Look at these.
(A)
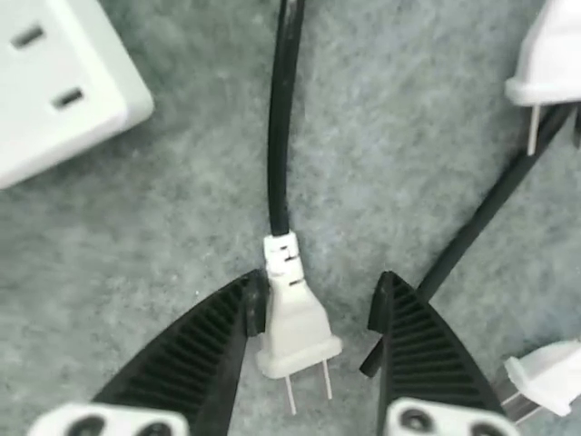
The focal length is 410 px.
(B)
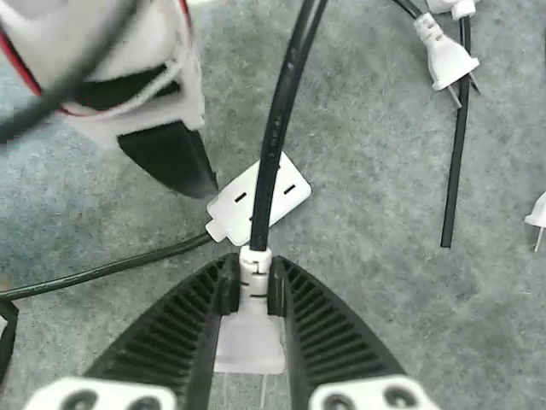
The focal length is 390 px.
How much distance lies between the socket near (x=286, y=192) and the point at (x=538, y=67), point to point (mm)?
168 millimeters
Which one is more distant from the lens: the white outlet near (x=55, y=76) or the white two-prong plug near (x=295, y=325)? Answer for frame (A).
The white two-prong plug
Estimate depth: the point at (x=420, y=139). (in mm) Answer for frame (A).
119 millimeters
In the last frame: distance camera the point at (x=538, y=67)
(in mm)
225 millimeters
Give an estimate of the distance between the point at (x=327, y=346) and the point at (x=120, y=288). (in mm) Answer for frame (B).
151 millimeters
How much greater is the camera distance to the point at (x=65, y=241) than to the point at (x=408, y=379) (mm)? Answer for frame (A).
30 millimeters
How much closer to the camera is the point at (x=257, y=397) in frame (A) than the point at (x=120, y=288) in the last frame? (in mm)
68 millimeters
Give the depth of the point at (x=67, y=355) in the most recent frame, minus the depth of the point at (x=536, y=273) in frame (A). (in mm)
66 millimeters
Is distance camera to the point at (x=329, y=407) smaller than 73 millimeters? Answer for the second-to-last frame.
No
